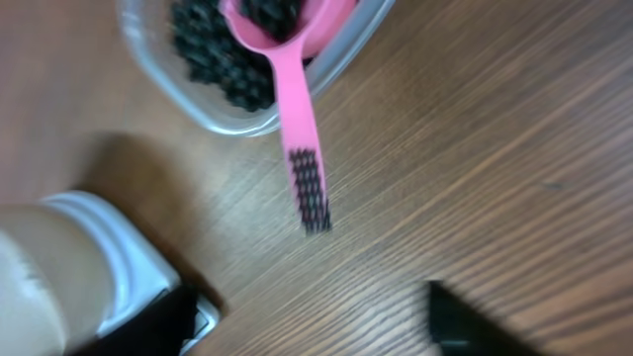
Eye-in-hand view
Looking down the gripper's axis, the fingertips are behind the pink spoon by nine centimetres.
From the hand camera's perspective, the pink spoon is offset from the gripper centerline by seven centimetres up.
